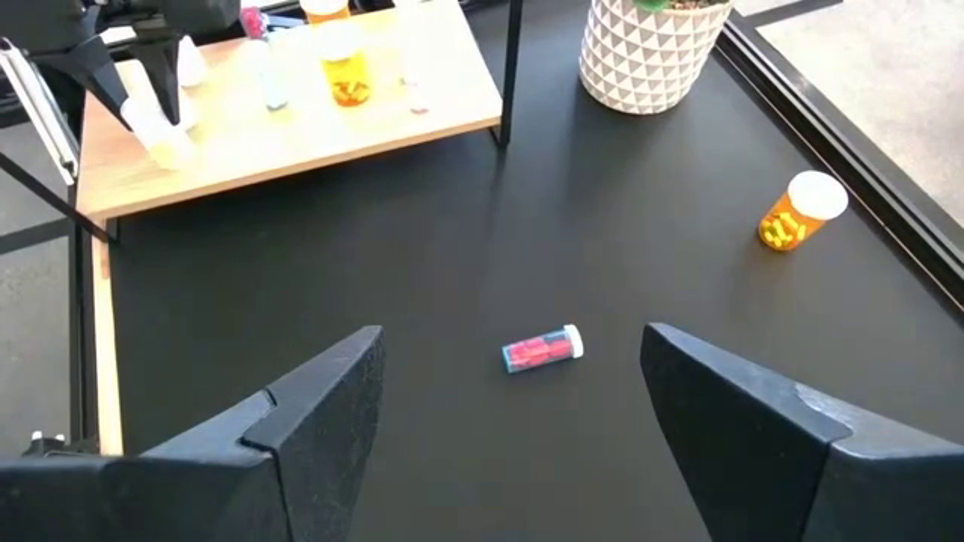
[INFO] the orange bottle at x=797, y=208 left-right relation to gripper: Right
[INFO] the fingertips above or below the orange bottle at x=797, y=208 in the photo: Below
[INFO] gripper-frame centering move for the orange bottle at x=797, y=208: 10.2 in to the right, 1.6 in down
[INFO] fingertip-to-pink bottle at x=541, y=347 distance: 11.6 in
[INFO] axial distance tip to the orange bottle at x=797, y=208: 12.1 in
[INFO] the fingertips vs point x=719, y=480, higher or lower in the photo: Higher
